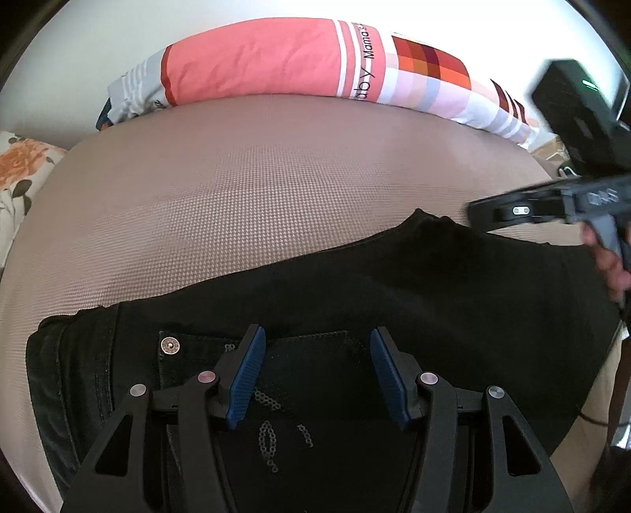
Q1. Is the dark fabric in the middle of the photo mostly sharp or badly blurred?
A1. Mostly sharp

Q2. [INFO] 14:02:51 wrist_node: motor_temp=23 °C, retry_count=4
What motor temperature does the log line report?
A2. The log line reports a motor temperature of 23 °C.

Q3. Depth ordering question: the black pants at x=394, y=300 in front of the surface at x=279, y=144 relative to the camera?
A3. yep

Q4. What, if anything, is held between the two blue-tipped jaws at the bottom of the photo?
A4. Nothing visible

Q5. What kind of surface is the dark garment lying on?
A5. It is lying on a tan, textured fabric surface that looks like a bed or cushion.

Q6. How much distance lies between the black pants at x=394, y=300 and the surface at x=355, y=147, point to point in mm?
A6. I'd say 198 mm.

